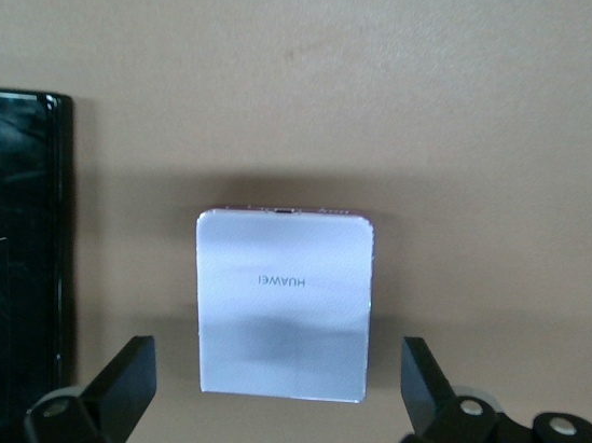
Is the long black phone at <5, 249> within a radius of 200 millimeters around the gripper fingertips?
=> Yes.
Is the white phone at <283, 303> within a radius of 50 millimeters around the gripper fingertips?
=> Yes.
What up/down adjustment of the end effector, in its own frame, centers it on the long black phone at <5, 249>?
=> Up 35 millimeters.
